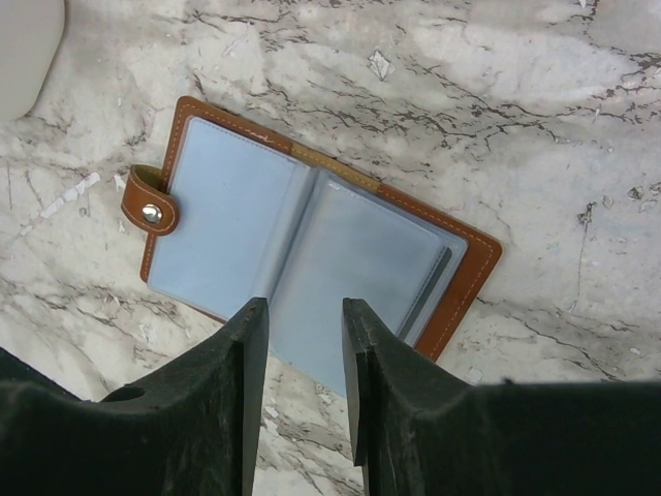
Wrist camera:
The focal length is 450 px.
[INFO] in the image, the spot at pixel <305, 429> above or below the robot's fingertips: below
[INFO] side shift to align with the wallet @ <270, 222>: left: 1.9 cm
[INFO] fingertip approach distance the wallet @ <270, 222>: 6.2 cm
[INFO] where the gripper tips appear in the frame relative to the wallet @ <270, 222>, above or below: below
